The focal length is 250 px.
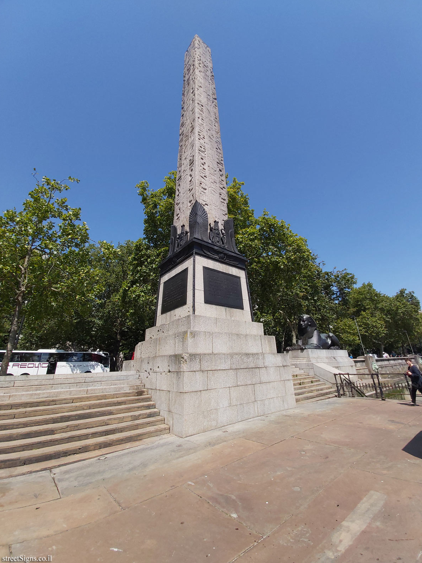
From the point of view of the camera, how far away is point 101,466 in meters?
4.01

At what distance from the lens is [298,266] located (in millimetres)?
21283

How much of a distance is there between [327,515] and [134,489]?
227cm

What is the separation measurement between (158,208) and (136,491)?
73.2 feet

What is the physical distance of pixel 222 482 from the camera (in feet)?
10.8

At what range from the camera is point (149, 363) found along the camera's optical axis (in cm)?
735

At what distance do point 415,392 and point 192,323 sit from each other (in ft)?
25.8

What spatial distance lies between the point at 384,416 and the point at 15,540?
25.1ft

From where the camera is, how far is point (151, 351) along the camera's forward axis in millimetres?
7608

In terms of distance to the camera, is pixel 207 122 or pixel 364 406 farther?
pixel 207 122

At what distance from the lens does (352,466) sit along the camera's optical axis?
3562 millimetres

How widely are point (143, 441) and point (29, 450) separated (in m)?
1.98

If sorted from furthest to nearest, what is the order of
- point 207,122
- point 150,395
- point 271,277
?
1. point 271,277
2. point 207,122
3. point 150,395

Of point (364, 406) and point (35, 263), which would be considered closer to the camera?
point (364, 406)

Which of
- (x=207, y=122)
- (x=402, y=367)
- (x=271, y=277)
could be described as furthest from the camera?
(x=402, y=367)

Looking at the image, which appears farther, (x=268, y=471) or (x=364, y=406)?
(x=364, y=406)

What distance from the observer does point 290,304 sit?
1082 inches

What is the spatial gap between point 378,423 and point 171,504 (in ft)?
17.8

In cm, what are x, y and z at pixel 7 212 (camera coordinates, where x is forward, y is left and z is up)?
(1445, 1175, 396)

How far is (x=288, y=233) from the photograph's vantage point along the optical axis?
21367 millimetres

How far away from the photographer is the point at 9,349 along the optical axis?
490 inches

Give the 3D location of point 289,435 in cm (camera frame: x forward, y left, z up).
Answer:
(507, -159, -313)

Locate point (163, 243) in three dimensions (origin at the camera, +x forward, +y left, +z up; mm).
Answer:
(22719, 4305, 3463)
